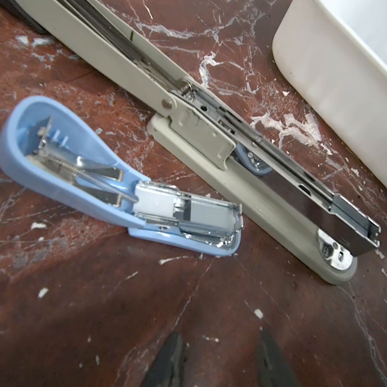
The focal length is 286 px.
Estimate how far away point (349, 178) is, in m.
0.235
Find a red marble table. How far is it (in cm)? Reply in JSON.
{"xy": [13, 328], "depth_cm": 10.1}
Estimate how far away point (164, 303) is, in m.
0.128
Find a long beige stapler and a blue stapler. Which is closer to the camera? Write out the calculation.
Long beige stapler: pixel (211, 130), depth ≈ 15.1 cm
Blue stapler: pixel (119, 191), depth ≈ 12.0 cm
Depths: 12.0 < 15.1
Closer to the camera: blue stapler
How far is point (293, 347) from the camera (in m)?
0.146
